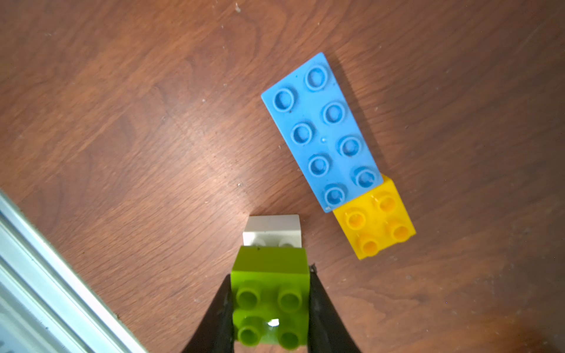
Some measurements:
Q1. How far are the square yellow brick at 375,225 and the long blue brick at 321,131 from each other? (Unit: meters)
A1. That's roughly 0.052 m.

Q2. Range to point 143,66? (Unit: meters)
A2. Depth: 0.105 m.

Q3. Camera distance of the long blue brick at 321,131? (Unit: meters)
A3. 0.090 m.

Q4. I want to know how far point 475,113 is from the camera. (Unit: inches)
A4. Its depth is about 4.0 in.

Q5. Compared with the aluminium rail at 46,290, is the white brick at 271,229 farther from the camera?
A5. Nope.

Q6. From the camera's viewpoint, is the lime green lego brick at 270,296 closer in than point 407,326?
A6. Yep.

